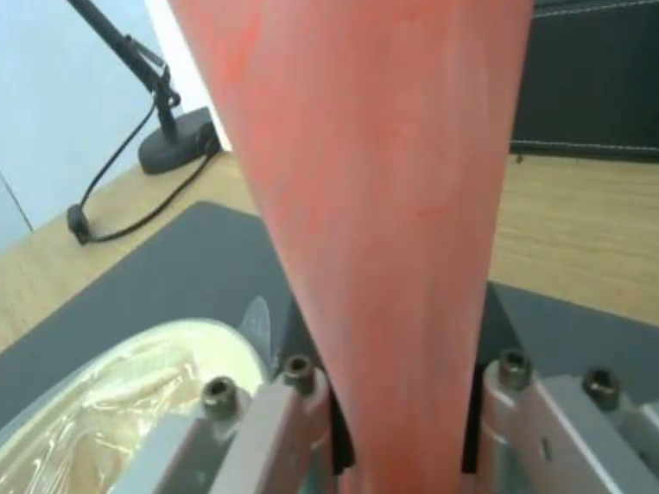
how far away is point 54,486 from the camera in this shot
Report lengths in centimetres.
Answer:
~17.4 centimetres
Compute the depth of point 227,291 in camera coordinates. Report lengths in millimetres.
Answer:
~338 millimetres
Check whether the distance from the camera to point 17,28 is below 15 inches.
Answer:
No
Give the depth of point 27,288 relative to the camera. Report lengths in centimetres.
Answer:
~47.1 centimetres
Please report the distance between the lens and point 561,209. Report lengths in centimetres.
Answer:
~29.1 centimetres
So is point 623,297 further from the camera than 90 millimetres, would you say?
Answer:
Yes
